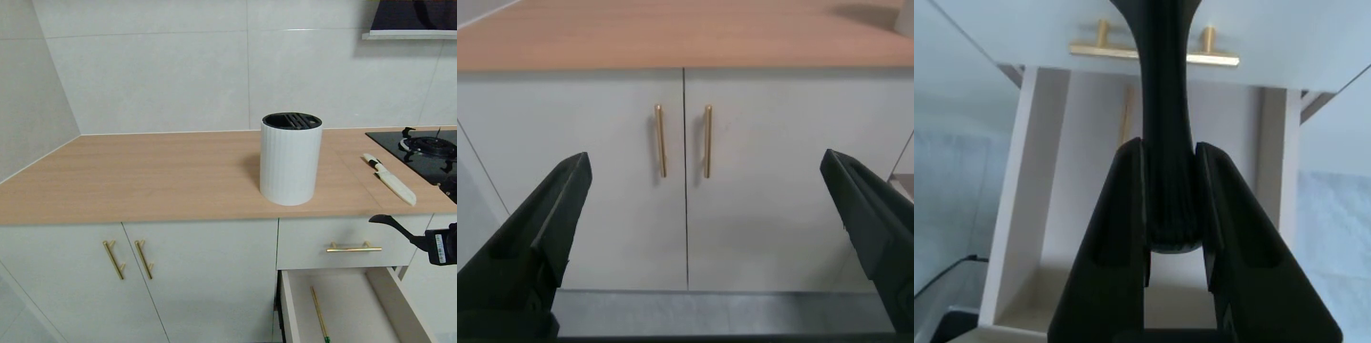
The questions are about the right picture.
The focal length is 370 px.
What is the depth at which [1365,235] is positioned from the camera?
3.158ft

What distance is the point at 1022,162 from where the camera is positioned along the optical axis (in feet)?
1.612

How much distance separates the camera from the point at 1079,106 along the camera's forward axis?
25.28 inches

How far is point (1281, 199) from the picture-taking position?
478 mm

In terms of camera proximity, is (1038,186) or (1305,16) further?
(1038,186)

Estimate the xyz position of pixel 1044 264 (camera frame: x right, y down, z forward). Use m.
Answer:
(-0.156, 0.149, 0.594)

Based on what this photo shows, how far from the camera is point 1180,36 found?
0.160m

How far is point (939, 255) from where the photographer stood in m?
1.044

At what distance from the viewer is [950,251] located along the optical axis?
41.06 inches

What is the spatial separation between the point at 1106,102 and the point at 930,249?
747 millimetres

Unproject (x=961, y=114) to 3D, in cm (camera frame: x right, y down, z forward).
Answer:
(-35.8, -11.3, 72.8)

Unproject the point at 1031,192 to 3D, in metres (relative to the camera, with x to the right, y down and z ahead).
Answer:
(-0.159, 0.031, 0.529)

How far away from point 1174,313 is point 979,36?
0.456m

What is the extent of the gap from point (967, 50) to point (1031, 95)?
0.319 ft

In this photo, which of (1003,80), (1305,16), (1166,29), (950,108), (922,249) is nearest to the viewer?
(1166,29)

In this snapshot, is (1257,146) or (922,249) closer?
(1257,146)

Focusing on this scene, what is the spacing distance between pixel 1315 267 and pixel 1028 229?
0.775 metres

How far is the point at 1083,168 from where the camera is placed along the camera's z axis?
24.81 inches

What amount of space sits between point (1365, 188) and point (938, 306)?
1033 millimetres

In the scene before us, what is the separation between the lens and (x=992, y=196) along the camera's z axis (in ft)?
3.468

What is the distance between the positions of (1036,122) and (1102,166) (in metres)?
0.151

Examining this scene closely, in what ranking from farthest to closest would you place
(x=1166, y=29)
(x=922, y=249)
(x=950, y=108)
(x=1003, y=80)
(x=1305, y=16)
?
(x=922, y=249)
(x=950, y=108)
(x=1003, y=80)
(x=1305, y=16)
(x=1166, y=29)
